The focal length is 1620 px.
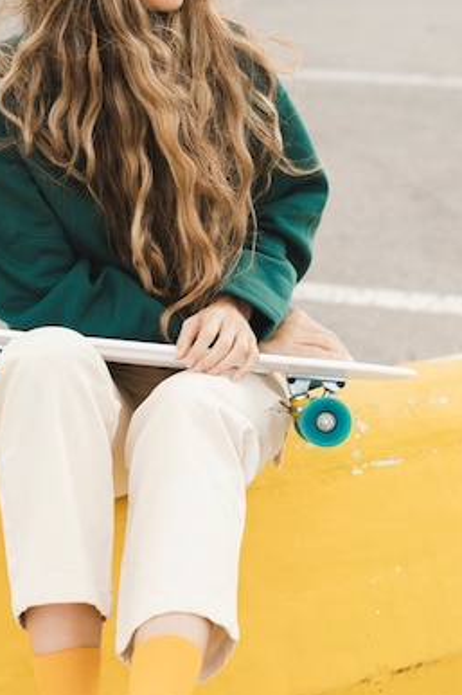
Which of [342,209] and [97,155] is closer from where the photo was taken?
[97,155]

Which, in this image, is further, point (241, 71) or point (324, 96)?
point (324, 96)

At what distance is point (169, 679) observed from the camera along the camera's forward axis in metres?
2.28

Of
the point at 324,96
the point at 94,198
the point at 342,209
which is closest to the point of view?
the point at 94,198

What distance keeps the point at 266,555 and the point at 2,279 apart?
0.68 meters

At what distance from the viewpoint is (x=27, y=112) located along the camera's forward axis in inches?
112

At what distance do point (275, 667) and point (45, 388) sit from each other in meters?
0.77

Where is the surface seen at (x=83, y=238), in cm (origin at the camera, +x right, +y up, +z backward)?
(-27, 20, -292)

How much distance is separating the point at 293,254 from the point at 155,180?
355 mm

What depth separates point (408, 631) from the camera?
3.02 m

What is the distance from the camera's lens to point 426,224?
19.7ft

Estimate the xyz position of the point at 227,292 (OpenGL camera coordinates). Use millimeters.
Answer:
(-6, 97, -2870)

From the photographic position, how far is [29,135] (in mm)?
2814

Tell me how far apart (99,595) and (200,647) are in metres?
0.18

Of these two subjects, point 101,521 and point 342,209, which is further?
point 342,209

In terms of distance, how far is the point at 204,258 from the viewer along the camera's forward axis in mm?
2879

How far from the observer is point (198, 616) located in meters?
2.34

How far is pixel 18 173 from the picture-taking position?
2.86m

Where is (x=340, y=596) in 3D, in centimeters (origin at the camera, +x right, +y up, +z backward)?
(20, -45, -295)

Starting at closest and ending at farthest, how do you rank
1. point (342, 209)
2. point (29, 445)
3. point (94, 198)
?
point (29, 445) → point (94, 198) → point (342, 209)

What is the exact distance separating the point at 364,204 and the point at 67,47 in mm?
3412

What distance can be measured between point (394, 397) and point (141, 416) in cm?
70

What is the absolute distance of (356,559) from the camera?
9.71 ft
